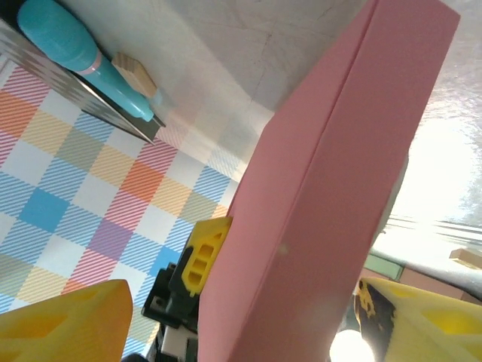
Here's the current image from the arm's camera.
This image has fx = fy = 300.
- If the checkered board near 101,205 is your reference, is the small wooden block near 131,69 up or down in this image?
- Up.
- Does the small wooden block near 131,69 have to shift right or left so it's in the horizontal middle of the photo?
- Right.
- The checkered board near 101,205 is staying where it is; to get the small wooden block near 131,69 there, must it go farther from the camera or closer to it?
- Farther.
